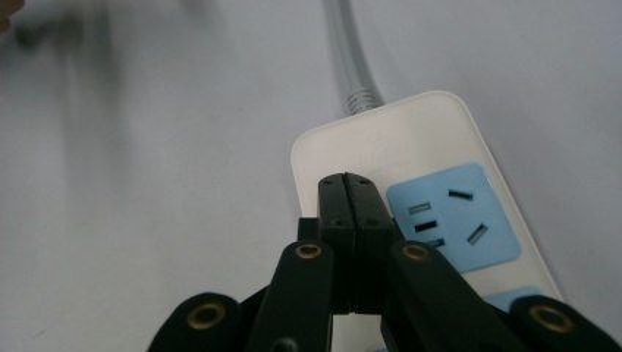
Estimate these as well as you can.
Q1. Depth reading at the blue socket at x=454, y=216?
(1) 205 millimeters (2) 105 millimeters (3) 401 millimeters (4) 54 millimeters
A1. 2

Q2. Depth reading at point x=160, y=189?
(1) 1519 millimeters (2) 171 millimeters (3) 734 millimeters (4) 354 millimeters
A2. 2

Q3. Depth reading at point x=138, y=219?
(1) 109 millimeters (2) 168 millimeters (3) 71 millimeters
A3. 2

Q4. Depth reading at point x=543, y=167?
(1) 72 millimeters (2) 40 millimeters (3) 239 millimeters (4) 131 millimeters
A4. 4

Q5. Depth reading at point x=113, y=203?
(1) 176 millimeters (2) 121 millimeters (3) 255 millimeters (4) 83 millimeters
A5. 1

Q6. Depth reading at point x=424, y=258?
(1) 35 millimeters (2) 236 millimeters (3) 125 millimeters (4) 66 millimeters
A6. 4

Q7. Depth of point x=104, y=299 from the viewer?
(1) 157 millimeters (2) 74 millimeters
A7. 1

Q8. How far is point x=198, y=185 from me, looking through this camera?
(1) 334 millimeters (2) 167 millimeters
A8. 2

